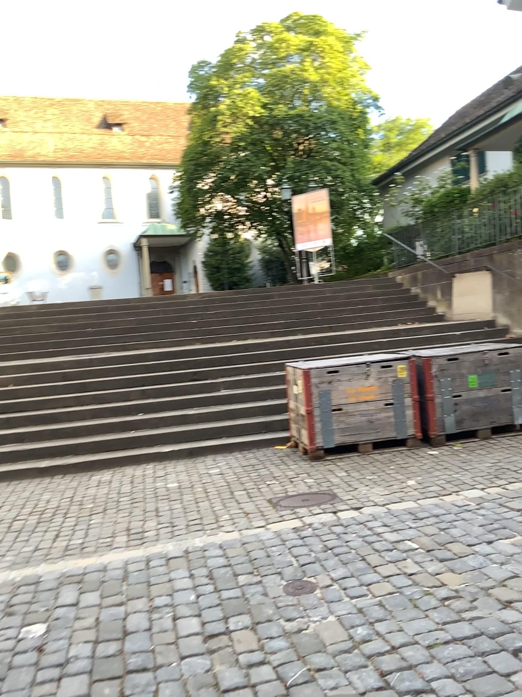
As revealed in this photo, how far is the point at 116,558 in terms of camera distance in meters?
3.81

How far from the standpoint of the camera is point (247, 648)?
8.41 feet

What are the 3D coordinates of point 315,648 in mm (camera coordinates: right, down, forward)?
(241, 1330, 2506)

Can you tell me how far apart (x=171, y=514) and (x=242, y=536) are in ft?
2.74

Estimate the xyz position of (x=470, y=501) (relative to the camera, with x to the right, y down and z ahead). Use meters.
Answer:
(1.53, 1.16, 4.21)

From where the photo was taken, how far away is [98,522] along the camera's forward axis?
14.9 ft

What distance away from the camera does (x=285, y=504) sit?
4594mm

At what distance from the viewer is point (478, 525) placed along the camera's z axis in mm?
3732

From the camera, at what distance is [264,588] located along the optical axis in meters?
3.14

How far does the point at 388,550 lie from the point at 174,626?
1.38 m

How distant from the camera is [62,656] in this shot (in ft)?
8.59

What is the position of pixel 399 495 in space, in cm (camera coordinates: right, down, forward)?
(109, 121, 451)

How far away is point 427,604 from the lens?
2.77 metres

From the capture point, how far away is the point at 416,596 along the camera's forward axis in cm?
287
